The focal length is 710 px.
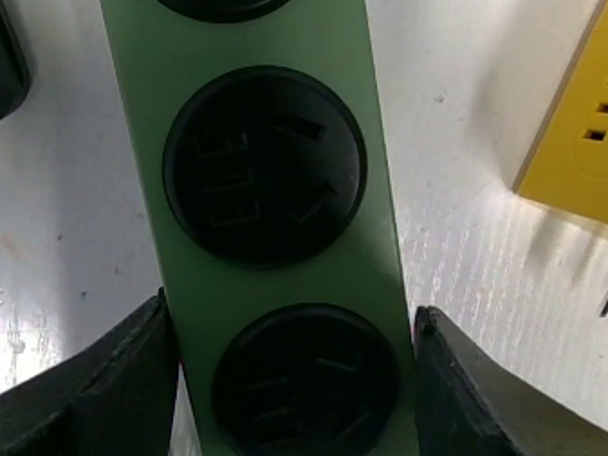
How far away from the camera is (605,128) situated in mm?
147

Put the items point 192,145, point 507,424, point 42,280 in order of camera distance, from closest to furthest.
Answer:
point 507,424
point 192,145
point 42,280

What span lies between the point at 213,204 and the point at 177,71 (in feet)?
0.079

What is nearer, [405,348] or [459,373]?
[459,373]

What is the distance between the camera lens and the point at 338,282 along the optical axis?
135 millimetres

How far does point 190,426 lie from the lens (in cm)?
16.5

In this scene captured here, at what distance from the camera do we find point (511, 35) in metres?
0.165

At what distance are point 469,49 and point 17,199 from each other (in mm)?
105

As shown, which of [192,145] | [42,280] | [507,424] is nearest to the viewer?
[507,424]

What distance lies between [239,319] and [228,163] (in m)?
0.030

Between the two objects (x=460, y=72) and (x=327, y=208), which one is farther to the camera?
(x=460, y=72)

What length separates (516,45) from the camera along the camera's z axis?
0.165 metres

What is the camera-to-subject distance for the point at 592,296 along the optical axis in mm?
183

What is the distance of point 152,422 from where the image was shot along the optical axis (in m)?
0.121

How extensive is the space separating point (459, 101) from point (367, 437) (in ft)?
0.260

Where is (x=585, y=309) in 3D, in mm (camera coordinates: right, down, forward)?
(75, 21, 184)

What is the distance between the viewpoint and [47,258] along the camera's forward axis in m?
0.152

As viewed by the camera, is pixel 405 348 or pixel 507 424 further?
pixel 405 348

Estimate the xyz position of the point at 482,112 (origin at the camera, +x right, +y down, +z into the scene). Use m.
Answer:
(0.043, -0.027, 0.167)

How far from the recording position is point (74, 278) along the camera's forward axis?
0.154 meters

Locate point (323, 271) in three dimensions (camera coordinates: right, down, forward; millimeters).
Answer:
(4, 8, 134)

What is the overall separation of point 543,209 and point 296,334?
0.078 meters

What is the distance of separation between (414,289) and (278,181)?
0.194 ft
